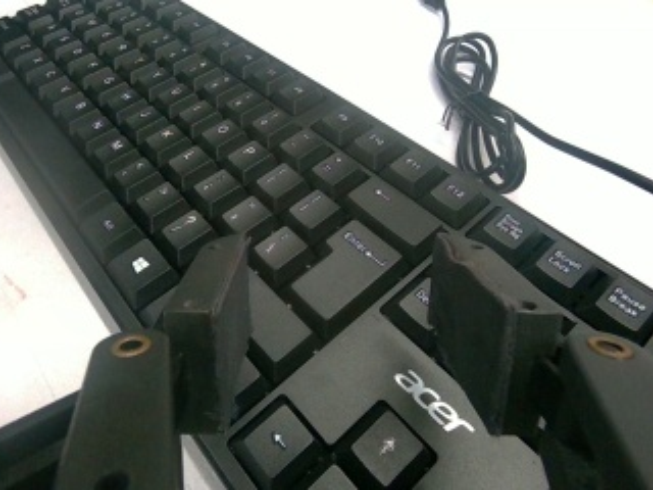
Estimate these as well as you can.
Q: What depth would a depth sensor at the camera report for the keyboard at (176, 154)?
A: about 18 centimetres
Q: Can you tell me which is farther away, the spot at pixel (117, 348) or the spot at pixel (394, 260)?
A: the spot at pixel (394, 260)
Q: If I'm looking through this camera, how far away is the spot at pixel (439, 468)?
A: about 11 centimetres
Q: Roughly how much farther back than the spot at pixel (54, 419) is the spot at pixel (66, 323)?
A: about 9 centimetres
Q: Estimate how far from the lens the spot at pixel (131, 295) is.
A: about 14 centimetres
Q: How far is it from the keyboard at (176, 154) over to the spot at pixel (131, 295)?
A: about 7 centimetres
Q: How far is the spot at pixel (258, 197) from me, looking through this camera?
A: about 16 centimetres
